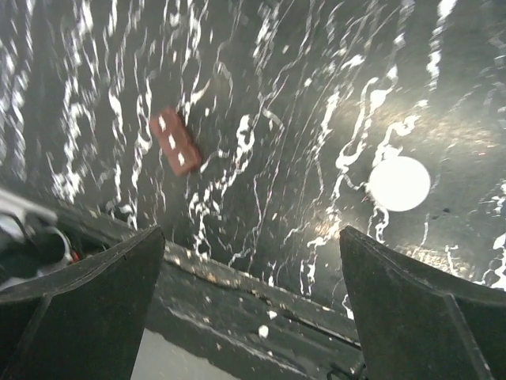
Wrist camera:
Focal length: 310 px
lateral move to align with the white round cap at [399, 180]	right 12.5cm
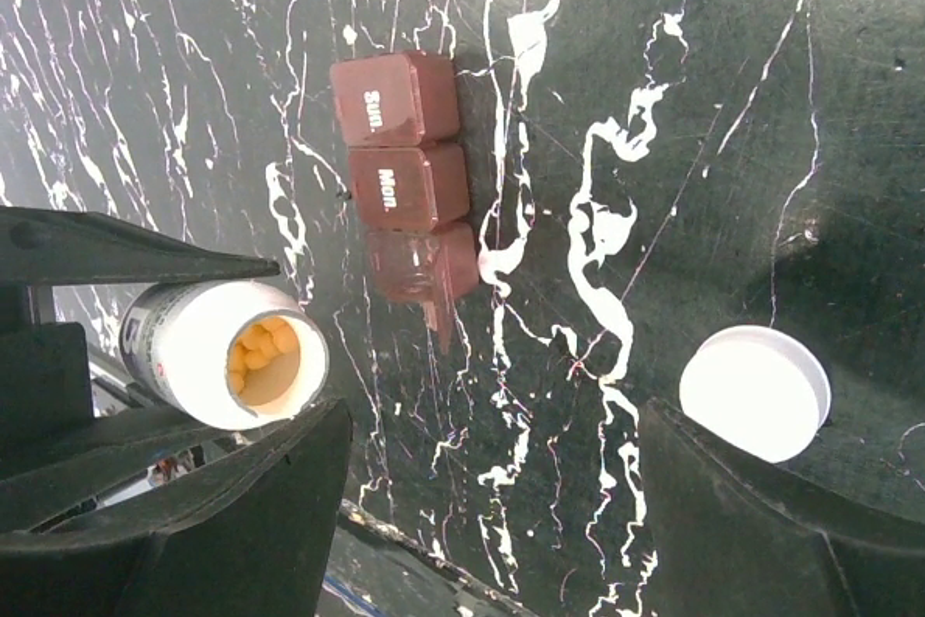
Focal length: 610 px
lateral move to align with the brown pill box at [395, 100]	left 3.1cm
